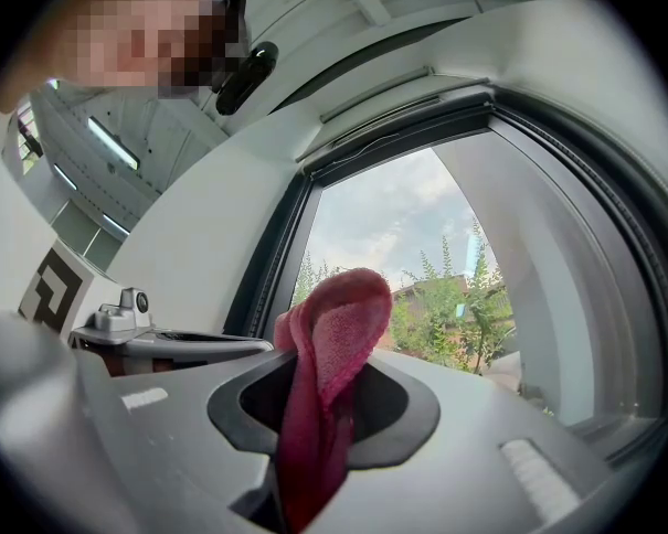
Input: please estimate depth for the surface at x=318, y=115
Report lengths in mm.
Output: 883
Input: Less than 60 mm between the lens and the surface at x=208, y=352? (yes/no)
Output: no
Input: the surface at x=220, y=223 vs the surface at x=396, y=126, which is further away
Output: surface at x=396, y=126
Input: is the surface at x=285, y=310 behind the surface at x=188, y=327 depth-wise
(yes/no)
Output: yes
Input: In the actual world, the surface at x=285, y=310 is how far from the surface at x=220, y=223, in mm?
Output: 247
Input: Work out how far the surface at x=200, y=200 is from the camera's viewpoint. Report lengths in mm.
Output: 280
